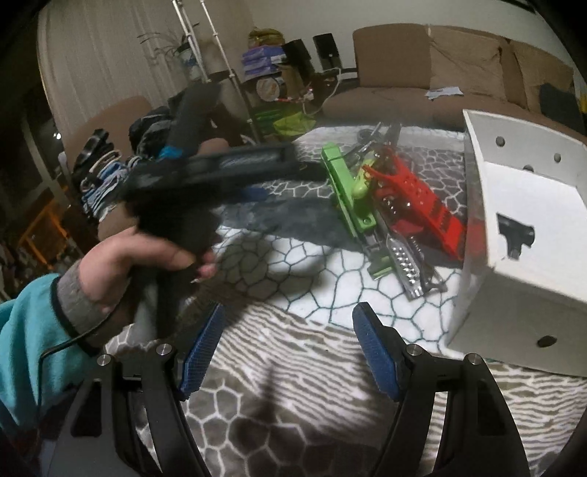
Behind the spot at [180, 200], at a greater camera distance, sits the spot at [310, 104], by 41.6 inches.
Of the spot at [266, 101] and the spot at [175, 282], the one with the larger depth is the spot at [266, 101].
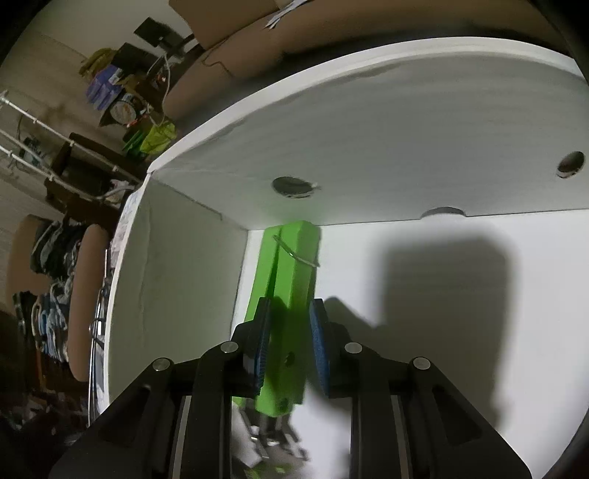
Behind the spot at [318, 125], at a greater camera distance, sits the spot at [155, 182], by 1.3 inches.
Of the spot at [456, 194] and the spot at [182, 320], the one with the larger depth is the spot at [182, 320].
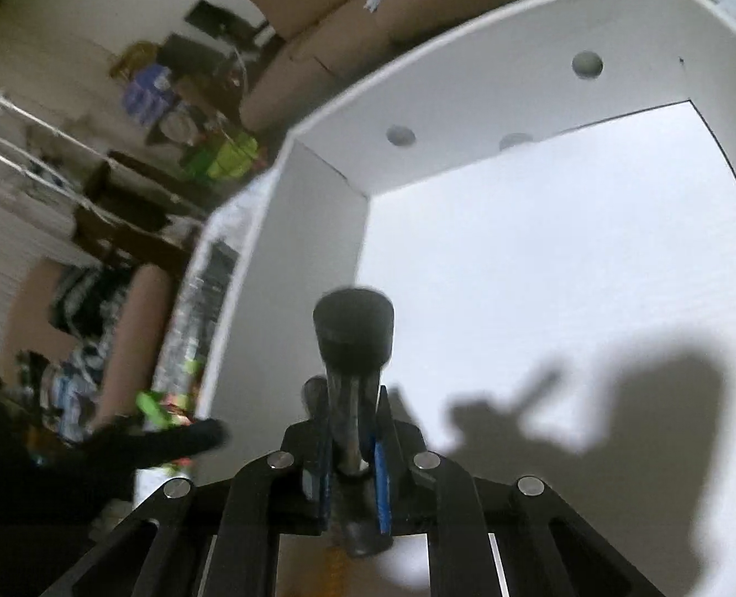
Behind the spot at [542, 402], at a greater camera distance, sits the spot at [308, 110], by 29.8 inches.
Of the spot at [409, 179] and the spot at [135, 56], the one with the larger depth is the spot at [135, 56].
